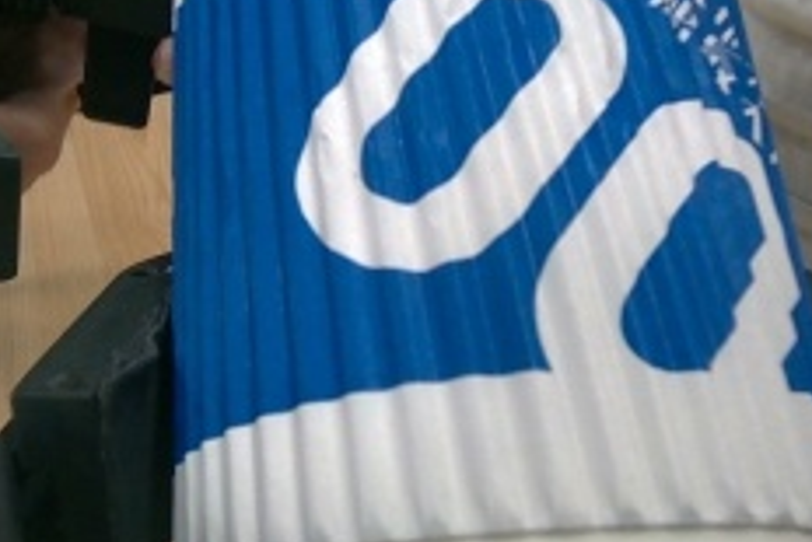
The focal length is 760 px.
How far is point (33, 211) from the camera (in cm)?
39.0
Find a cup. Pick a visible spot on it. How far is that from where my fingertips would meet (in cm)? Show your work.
Where the fingertips would meet: pixel (454, 298), depth ≈ 11.2 cm
Cup: pixel (495, 271), depth ≈ 5.8 cm
Forward = object depth − fingertip depth = 5.8 − 11.2 = -5.4 cm
Right of the fingertips ≈ -0.1 cm
Down from the fingertips ≈ -0.5 cm
Straight-line distance = √(forward² + right² + down²) = √((-5.4)² + (-0.1)² + (-0.5)²) = 5.4 cm
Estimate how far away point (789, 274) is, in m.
0.07
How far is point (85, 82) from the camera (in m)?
0.20
